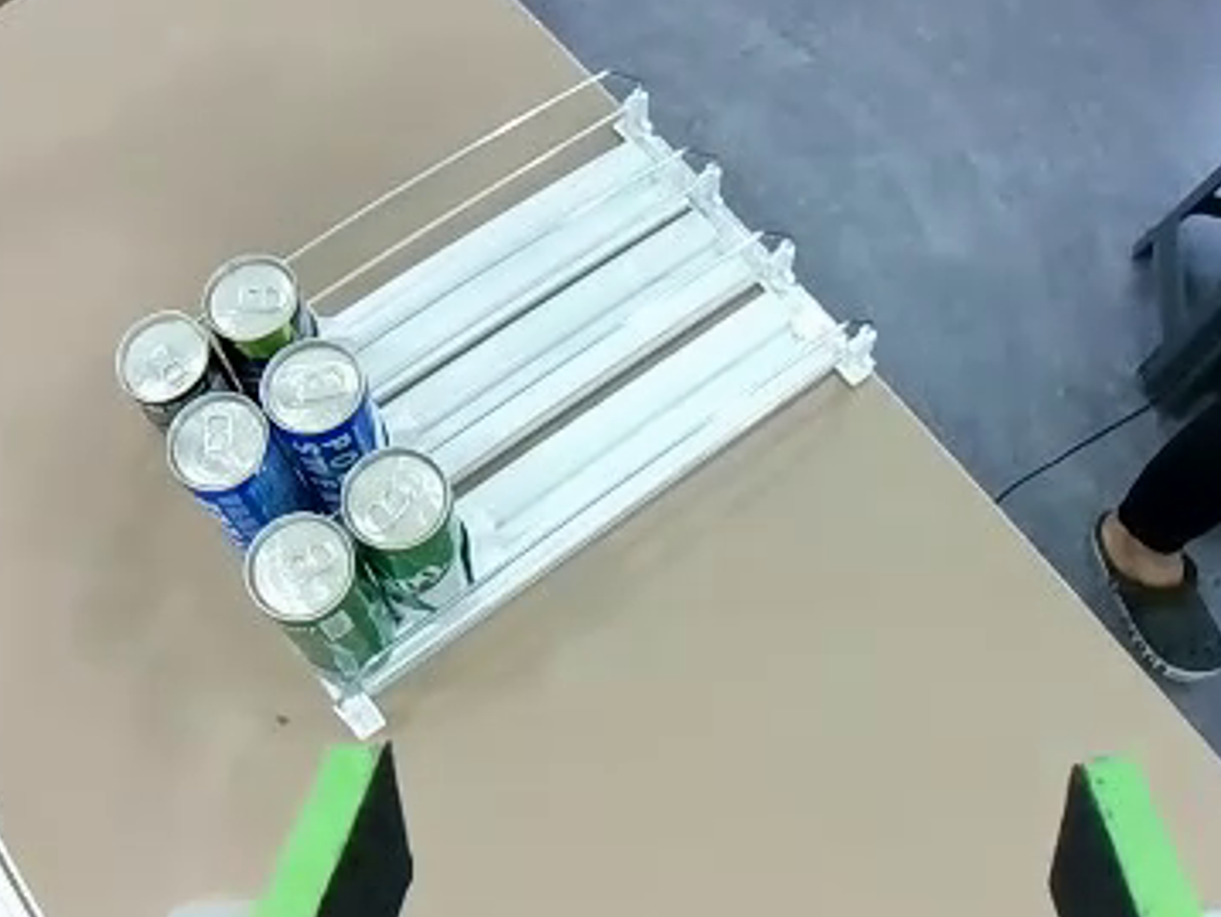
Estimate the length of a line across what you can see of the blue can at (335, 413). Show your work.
Real span ~ 4.6 cm
Edges: (285, 444), (367, 395)
Span in pixels = sqrt((367 - 285)**2 + (444 - 395)**2) = 96 px
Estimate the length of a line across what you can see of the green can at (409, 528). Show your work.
Real span ~ 4.6 cm
Edges: (360, 545), (454, 514)
Span in pixels = sqrt((454 - 360)**2 + (545 - 514)**2) = 99 px
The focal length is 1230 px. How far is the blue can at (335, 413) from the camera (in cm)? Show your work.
Distance from the camera = focal length * real span / span in pixels = 1230 * 4.6 / 96 = 58.9 cm
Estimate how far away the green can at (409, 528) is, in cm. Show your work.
Distance from the camera = focal length * real span / span in pixels = 1230 * 4.6 / 99 = 57.2 cm
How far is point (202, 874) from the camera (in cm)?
60.6
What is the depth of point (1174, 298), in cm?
181.6
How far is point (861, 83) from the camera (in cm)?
198.8
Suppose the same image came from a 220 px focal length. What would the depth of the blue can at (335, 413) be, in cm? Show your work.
Distance from the camera = focal length * real span / span in pixels = 220 * 4.6 / 96 = 10.5 cm
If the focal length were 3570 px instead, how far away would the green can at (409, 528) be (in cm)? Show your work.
Distance from the camera = focal length * real span / span in pixels = 3570 * 4.6 / 99 = 165.9 cm
